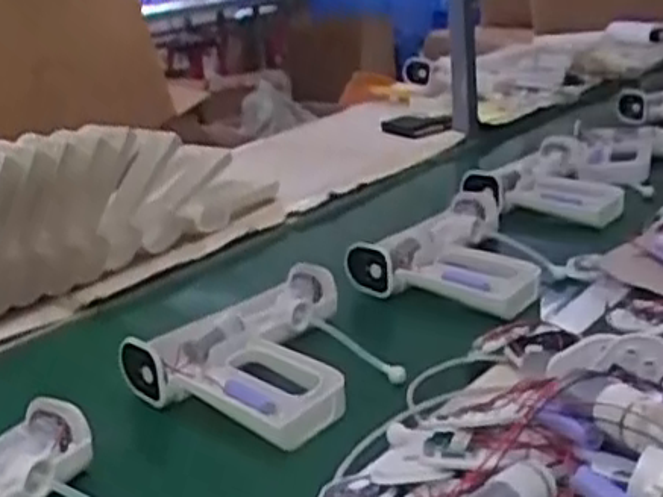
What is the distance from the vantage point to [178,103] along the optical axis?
8.296 ft

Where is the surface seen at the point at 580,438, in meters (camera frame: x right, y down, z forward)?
(0.131, 0.101, 0.493)

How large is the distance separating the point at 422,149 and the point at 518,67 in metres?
0.475

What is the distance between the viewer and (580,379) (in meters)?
0.491

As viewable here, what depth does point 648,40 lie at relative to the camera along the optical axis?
72.69 inches

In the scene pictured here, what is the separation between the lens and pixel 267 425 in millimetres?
666

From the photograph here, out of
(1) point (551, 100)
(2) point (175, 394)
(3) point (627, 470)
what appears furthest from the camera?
(1) point (551, 100)

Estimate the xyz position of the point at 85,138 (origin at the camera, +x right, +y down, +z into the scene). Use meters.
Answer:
(-0.271, -0.121, 1.016)

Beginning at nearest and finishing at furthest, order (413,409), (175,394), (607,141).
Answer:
1. (413,409)
2. (175,394)
3. (607,141)

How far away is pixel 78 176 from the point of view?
1.033m

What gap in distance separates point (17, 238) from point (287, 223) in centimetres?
34.6

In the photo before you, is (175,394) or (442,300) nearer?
(175,394)

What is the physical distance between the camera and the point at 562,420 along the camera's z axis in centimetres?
49.6

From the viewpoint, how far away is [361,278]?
3.087 ft

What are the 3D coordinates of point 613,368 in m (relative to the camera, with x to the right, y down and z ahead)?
(0.167, 0.071, 0.552)

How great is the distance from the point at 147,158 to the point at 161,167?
0.036m

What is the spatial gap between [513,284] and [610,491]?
402 mm

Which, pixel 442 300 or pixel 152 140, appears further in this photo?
pixel 152 140

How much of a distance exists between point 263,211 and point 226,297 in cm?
13.1

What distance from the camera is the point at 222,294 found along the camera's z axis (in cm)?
112.7

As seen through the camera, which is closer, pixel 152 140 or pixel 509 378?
pixel 509 378

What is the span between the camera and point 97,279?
1.063 metres

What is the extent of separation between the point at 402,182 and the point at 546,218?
321 mm
